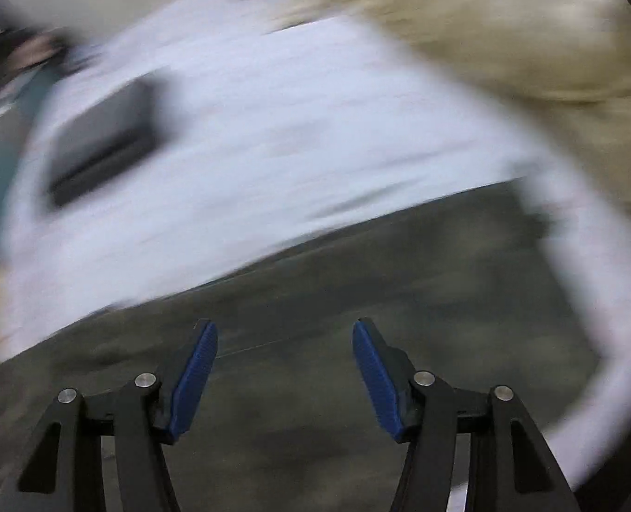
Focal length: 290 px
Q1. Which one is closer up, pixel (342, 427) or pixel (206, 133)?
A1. I'd say pixel (342, 427).

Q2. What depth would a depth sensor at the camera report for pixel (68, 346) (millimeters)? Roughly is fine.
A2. Roughly 263 millimeters.

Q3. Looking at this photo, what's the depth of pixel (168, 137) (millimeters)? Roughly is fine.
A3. Roughly 367 millimeters.

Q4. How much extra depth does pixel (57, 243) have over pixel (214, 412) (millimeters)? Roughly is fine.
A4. About 116 millimeters further away.

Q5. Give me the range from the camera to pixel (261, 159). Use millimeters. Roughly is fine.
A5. I'd estimate 326 millimeters.

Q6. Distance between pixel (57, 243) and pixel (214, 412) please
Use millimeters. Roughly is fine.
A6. Around 415 millimeters.

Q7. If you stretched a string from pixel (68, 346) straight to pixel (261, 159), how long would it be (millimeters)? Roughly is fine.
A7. My estimate is 365 millimeters.

